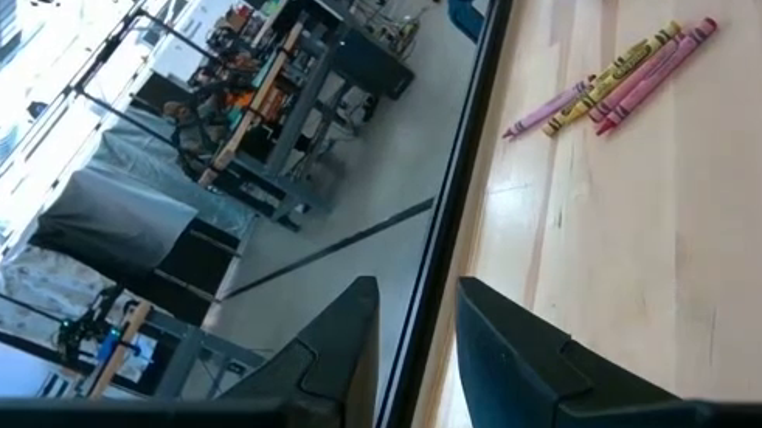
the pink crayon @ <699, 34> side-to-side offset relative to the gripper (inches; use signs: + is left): -7.5
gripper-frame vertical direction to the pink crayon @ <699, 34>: up
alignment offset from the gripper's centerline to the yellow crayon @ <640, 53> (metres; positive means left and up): (-0.172, 0.043)
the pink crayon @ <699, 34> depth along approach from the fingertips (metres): 0.233
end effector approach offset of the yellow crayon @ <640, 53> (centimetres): 26.7
